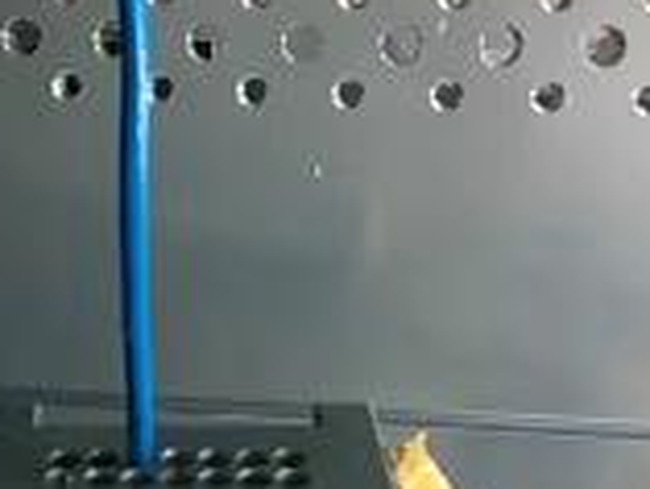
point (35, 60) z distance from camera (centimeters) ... 26.4
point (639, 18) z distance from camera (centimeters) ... 26.4
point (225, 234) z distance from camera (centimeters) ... 27.0
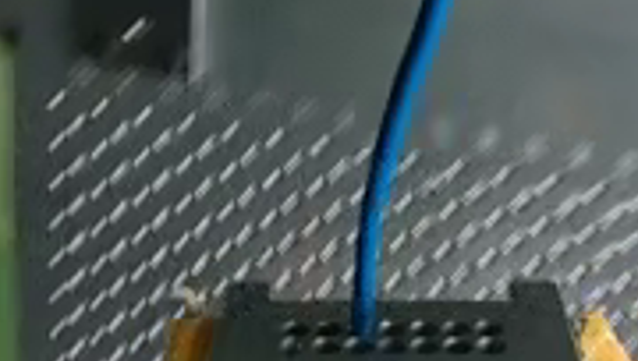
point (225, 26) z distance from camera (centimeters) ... 45.7
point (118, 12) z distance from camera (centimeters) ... 46.0
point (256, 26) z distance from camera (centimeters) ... 45.5
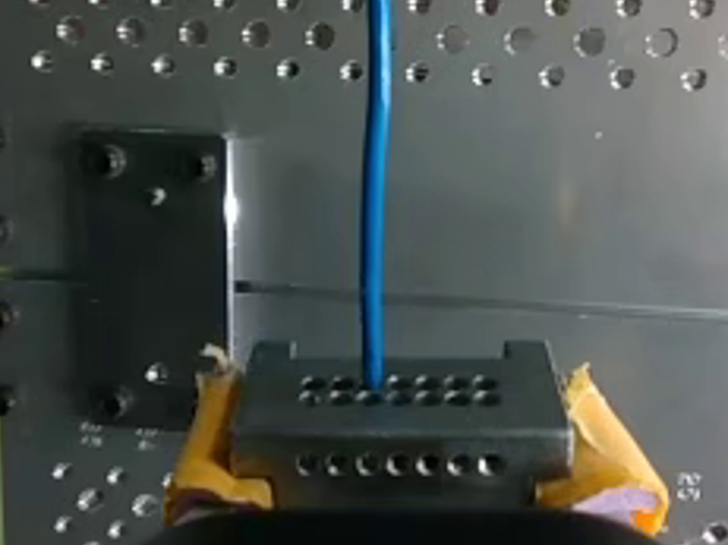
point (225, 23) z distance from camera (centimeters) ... 29.2
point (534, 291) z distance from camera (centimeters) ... 29.3
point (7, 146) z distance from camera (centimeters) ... 31.3
